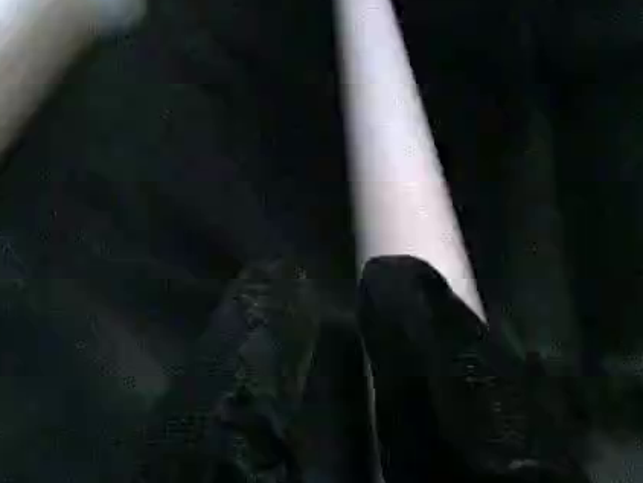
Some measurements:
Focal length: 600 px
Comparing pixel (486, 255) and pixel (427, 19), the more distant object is pixel (427, 19).
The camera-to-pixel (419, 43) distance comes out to 33 centimetres.
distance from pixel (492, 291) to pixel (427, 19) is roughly 19 centimetres
